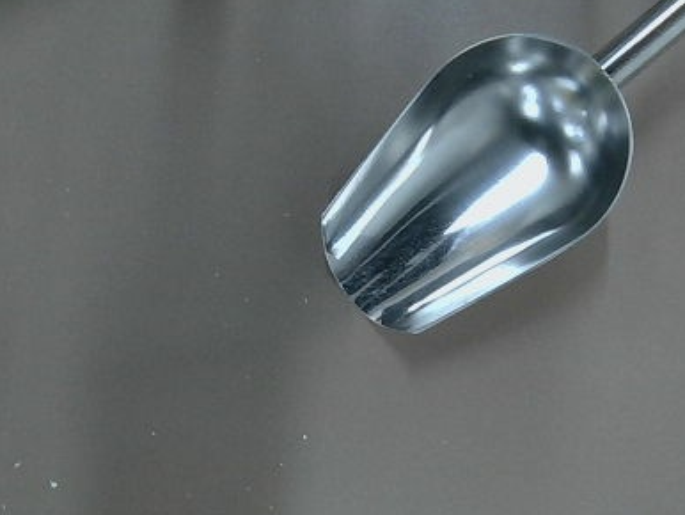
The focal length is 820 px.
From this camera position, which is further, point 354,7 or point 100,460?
point 354,7

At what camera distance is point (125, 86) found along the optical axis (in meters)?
0.410

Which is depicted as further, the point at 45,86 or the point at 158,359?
the point at 45,86

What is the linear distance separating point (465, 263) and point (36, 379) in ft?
0.676

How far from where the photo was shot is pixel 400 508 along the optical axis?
14.44 inches

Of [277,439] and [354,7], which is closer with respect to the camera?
[277,439]

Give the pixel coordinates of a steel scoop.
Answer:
(476, 180)

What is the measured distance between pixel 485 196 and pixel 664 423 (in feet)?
0.437

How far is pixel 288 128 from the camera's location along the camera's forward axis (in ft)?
1.313

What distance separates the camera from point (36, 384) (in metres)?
0.389

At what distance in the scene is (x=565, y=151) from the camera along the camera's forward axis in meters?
0.356

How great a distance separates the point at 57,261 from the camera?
398 mm

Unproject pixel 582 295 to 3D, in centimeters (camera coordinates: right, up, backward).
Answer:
(11.2, -1.8, -37.6)

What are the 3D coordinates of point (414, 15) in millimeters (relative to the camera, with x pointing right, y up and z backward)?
(35, 117, -405)

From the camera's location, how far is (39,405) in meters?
0.387

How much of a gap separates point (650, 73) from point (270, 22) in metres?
0.184

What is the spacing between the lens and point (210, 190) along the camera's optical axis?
39.8 cm

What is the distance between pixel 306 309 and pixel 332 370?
0.031 metres
